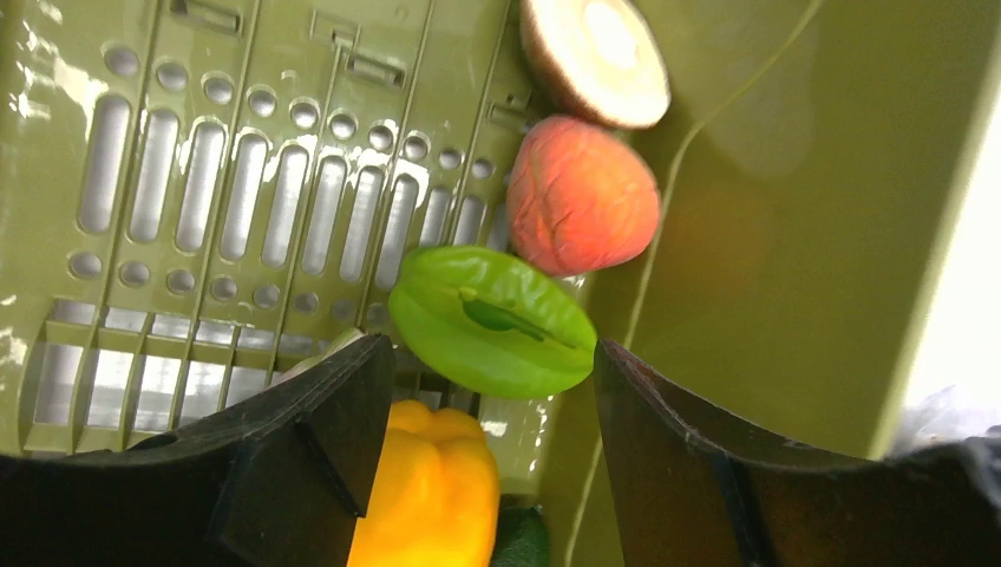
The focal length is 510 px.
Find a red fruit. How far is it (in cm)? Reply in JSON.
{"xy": [582, 194], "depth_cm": 19.5}
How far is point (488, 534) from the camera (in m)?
0.190
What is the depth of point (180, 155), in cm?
20.0
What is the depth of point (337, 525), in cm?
10.6
